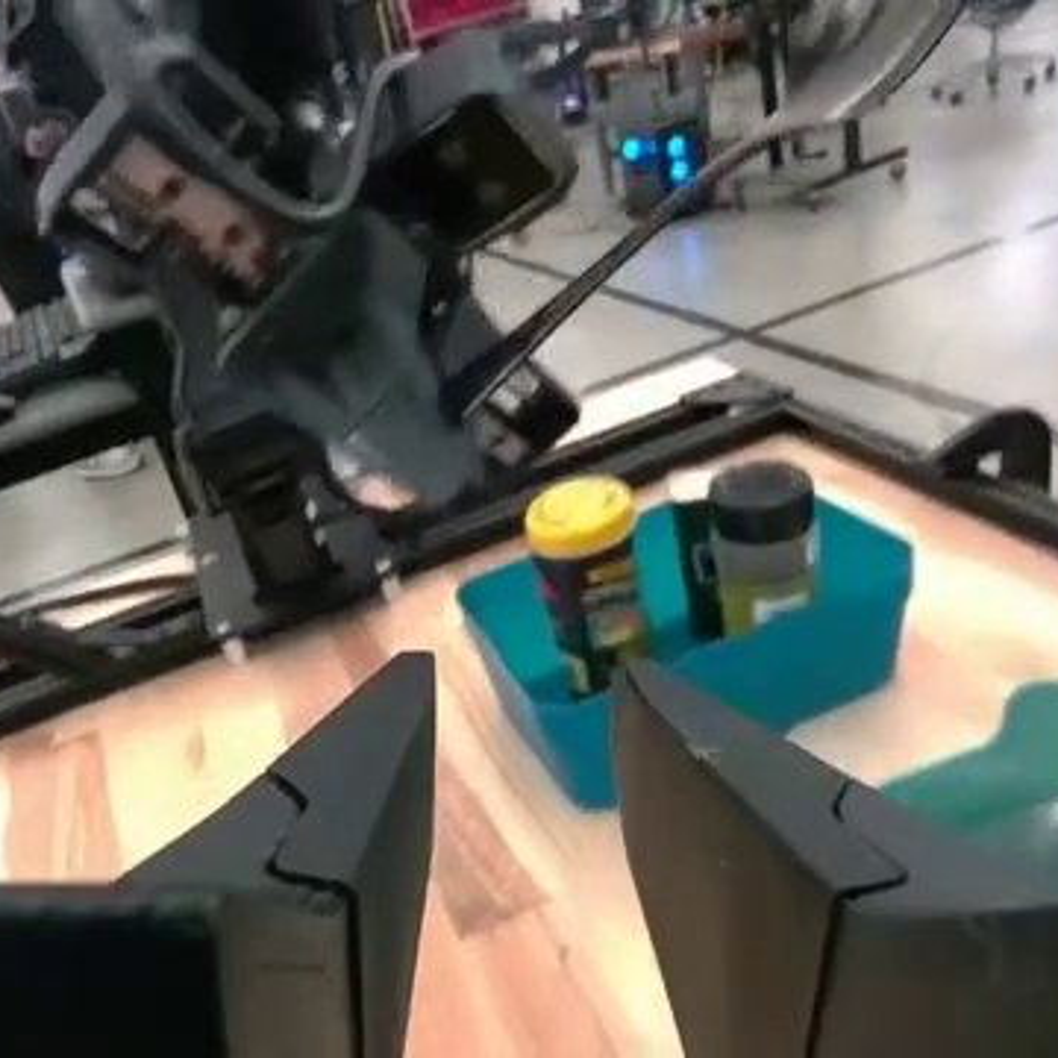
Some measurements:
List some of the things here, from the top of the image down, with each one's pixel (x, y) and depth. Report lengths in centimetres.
- black office chair: [953, 92], 549.2 cm
- computer with blue lights: [656, 163], 471.3 cm
- black-lidded spice jar: [762, 512], 40.4 cm
- black-lidded spice jar: [577, 530], 41.6 cm
- teal plastic bin: [800, 665], 41.3 cm

